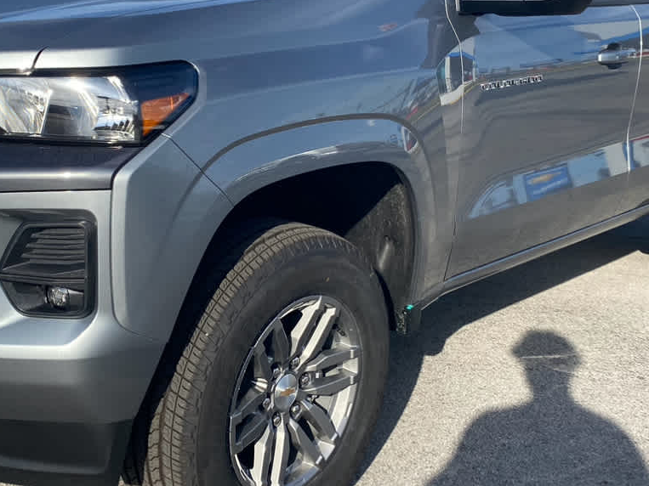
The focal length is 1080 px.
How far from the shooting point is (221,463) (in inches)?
97.2

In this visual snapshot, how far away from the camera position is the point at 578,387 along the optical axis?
3.94m

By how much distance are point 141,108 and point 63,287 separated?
40 cm

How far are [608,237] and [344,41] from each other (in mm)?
3847

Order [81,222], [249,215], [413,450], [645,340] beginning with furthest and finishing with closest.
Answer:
[645,340], [413,450], [249,215], [81,222]

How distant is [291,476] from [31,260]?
0.99 metres

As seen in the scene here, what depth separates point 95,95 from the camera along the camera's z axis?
2.14 meters

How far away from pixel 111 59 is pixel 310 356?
958 mm

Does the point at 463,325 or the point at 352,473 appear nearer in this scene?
the point at 352,473

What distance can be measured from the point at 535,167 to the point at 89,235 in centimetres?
179

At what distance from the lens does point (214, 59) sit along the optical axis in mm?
2338

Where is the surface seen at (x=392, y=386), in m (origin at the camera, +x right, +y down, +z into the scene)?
(0.23, 0.50, 3.80)

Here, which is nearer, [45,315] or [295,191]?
[45,315]

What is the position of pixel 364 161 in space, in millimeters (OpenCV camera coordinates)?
(101, -209, 2774)

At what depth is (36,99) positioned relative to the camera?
2.14 meters

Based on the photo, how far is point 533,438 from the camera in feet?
11.5

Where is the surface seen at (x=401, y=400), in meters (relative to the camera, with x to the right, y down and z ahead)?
(0.26, 0.53, 3.69)

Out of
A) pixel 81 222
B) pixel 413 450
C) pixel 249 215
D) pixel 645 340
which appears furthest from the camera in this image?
pixel 645 340

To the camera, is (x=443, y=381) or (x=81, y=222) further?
(x=443, y=381)

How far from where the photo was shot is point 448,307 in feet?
15.5

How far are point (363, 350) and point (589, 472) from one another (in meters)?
0.91

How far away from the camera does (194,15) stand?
2375 millimetres

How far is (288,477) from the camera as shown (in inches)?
109
